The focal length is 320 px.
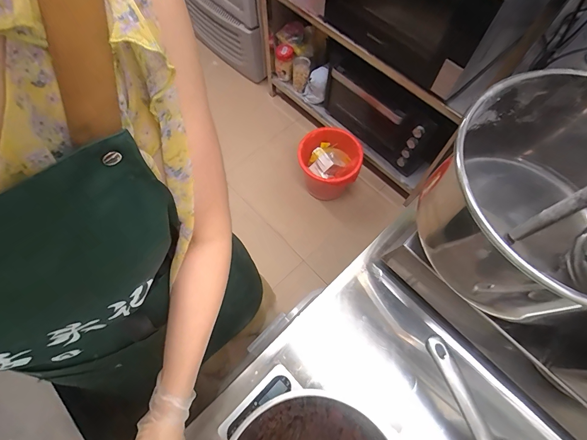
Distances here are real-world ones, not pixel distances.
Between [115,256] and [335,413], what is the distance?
0.37m

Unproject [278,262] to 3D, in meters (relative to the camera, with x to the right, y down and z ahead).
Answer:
(-0.069, 0.197, 1.464)

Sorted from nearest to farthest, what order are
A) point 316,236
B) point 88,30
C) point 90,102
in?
point 88,30 < point 90,102 < point 316,236

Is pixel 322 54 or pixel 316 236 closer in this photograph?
pixel 316 236

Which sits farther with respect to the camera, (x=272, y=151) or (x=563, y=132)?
(x=272, y=151)

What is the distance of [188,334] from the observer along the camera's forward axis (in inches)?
14.91

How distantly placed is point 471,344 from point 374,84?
955mm

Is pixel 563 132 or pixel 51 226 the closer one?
pixel 51 226

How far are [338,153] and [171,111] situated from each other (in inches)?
49.55

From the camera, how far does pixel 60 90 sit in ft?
0.61

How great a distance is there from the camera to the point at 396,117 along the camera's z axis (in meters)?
1.20

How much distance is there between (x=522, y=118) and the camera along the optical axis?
1.518 ft

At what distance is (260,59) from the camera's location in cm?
164.5

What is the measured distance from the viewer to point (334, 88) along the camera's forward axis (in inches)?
54.60

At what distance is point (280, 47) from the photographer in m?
1.55

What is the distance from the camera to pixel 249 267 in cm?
74.4

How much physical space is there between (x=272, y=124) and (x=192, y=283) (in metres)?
1.54

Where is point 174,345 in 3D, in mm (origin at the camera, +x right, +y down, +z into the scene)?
(-144, 152, 385)

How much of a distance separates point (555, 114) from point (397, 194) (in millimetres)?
1091

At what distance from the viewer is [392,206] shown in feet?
5.09

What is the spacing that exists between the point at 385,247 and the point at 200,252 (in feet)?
1.24

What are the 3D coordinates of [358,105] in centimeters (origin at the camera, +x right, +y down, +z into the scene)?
(27.0, -47.8, 132.5)

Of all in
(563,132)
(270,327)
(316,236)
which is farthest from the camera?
(316,236)
